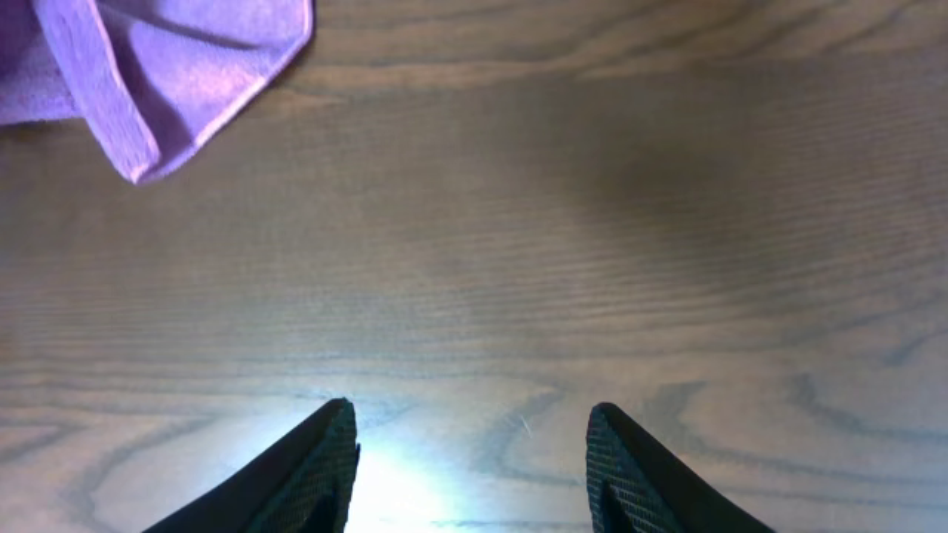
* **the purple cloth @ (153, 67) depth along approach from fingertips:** 230 millimeters
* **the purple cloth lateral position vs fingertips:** 188 millimeters to the left
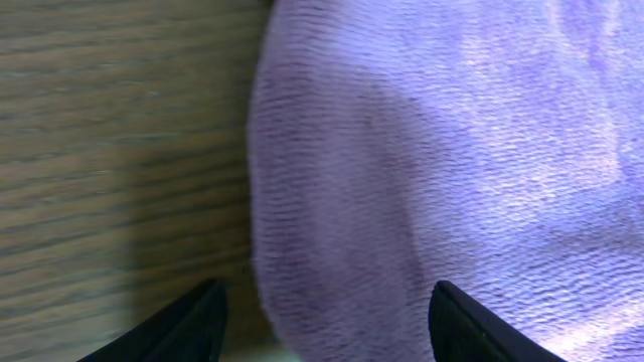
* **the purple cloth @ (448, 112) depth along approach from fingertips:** 39 millimeters
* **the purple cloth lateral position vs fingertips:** 43 millimeters to the right
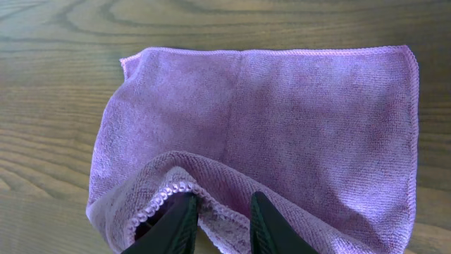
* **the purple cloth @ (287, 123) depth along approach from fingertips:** 110 millimeters
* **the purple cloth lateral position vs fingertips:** 55 millimeters to the right
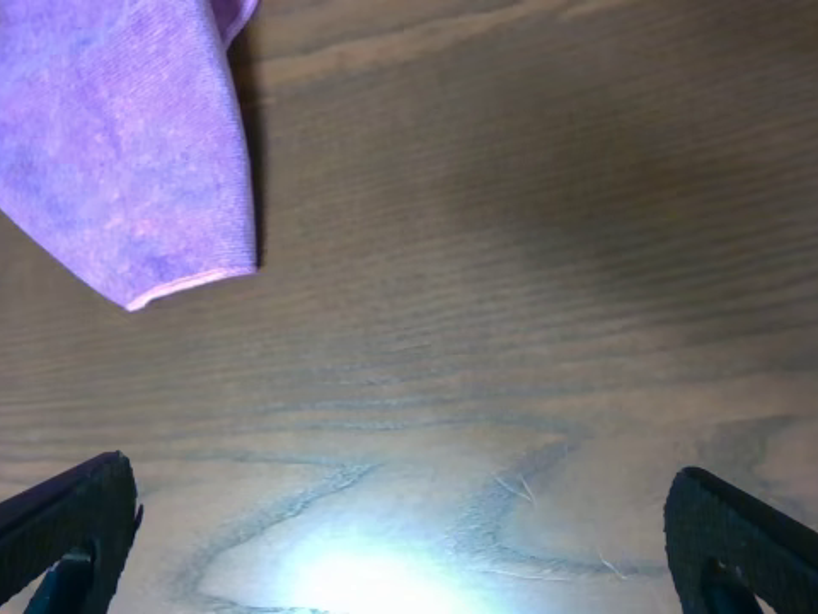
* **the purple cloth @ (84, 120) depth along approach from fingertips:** 229 millimeters
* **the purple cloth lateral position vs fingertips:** 166 millimeters to the left
